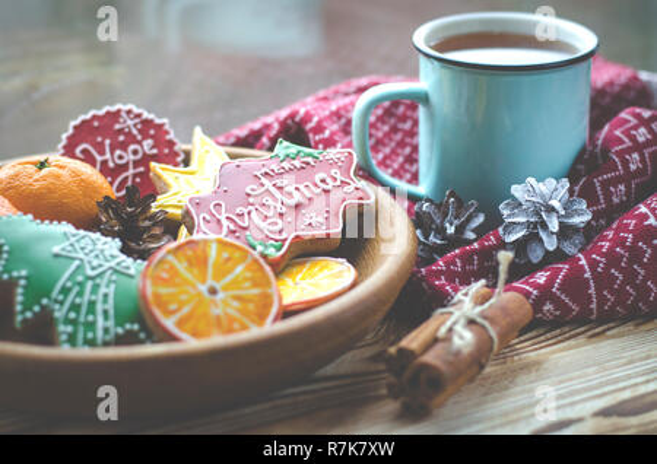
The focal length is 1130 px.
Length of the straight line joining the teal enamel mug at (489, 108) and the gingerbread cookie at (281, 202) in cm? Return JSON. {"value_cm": 10.8}
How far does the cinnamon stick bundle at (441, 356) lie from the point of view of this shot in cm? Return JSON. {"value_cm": 44.2}
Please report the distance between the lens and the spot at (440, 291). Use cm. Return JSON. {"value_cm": 49.8}
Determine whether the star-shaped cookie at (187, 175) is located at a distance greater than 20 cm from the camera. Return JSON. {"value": true}
